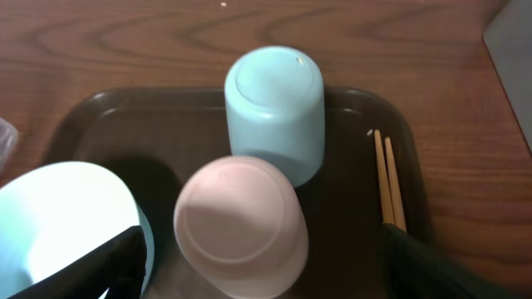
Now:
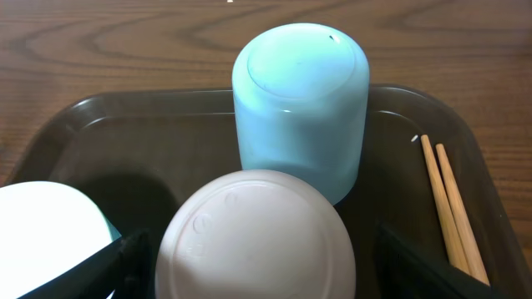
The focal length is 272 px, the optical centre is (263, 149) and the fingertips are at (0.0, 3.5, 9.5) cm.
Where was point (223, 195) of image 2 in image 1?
[218, 173]
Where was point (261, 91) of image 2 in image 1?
[245, 100]
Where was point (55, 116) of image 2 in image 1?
[74, 107]
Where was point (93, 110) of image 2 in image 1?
[106, 102]
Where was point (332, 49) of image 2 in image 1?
[297, 70]
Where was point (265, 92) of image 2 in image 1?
[248, 101]
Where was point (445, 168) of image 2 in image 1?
[389, 156]
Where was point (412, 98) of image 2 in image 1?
[369, 99]
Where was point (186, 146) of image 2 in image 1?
[186, 135]
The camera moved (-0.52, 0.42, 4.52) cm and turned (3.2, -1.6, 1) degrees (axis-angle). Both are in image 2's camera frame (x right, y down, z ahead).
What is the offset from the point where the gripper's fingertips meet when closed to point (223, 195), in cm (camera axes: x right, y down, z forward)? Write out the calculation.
Match in image 1: (218, 173)
Lens distortion: small
Corrected for the turn = (218, 173) rotated by (-3.2, 1.6, -1) degrees = (226, 189)
Parallax in y = 189 - 195 = -6 px, too small to triangulate
Estimated depth: about 8.2 cm
Right of the camera = (x - centre x) * depth / focal length = (223 - 263) * 8.2 / 272 = -1.2 cm
Down from the camera = (y - centre y) * depth / focal length = (195 - 149) * 8.2 / 272 = 1.4 cm
From the fingertips = (right, down, depth) - fingertips = (-1.2, 1.4, 8.2) - (0.0, 3.5, 9.5) = (-1.2, -2.1, -1.3) cm
Between the fingers? no
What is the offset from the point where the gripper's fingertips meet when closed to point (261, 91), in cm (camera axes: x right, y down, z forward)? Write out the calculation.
Match in image 1: (245, 100)
Lens distortion: small
Corrected for the turn = (245, 100) rotated by (-3.2, 1.6, -1) degrees = (252, 116)
Parallax in y = 116 - 91 = 25 px
Pixels from centre = 116 - 149 = -33 px
Depth = (focal length * move down - pixels from centre * move ahead) / parallax = (272 * 0.42 - (-33) * 4.52) / 25 = (114.24 - (-149.16)) / 25 = 263.4 / 25 = 10.5 cm
Right of the camera = (x - centre x) * depth / focal length = (261 - 263) * 10.5 / 272 = -0.1 cm
Down from the camera = (y - centre y) * depth / focal length = (91 - 149) * 10.5 / 272 = -2.2 cm
From the fingertips = (right, down, depth) - fingertips = (-0.1, -2.2, 10.5) - (0.0, 3.5, 9.5) = (-0.1, -5.7, 1.0) cm
Between the fingers? no
